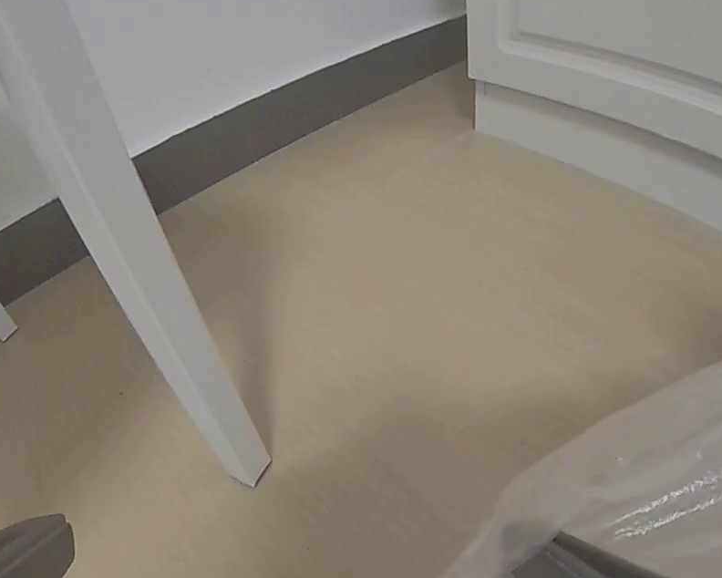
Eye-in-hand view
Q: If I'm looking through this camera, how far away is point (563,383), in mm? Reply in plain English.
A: Point (563,383) has a depth from the camera of 373 mm.
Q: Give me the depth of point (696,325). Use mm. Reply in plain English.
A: The depth of point (696,325) is 399 mm.
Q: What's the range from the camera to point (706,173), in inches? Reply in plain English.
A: Seen from the camera, point (706,173) lies at a depth of 18.3 in.
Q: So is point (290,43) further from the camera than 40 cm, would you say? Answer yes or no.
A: Yes
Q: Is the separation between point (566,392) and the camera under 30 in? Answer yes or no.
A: Yes
